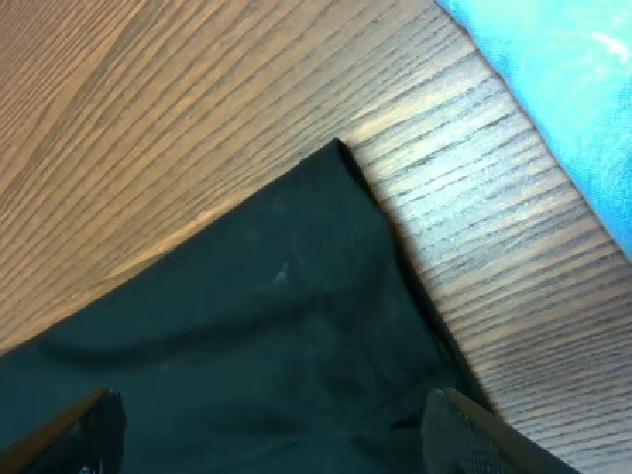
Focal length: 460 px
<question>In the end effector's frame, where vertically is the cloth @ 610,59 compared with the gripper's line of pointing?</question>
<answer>6.5 centimetres up</answer>
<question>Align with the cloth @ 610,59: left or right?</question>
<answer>right</answer>
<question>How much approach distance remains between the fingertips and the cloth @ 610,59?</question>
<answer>7.6 centimetres</answer>
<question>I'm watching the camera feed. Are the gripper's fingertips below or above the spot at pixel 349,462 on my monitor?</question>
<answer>above</answer>
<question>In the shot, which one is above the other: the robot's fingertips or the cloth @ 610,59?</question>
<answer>the cloth @ 610,59</answer>
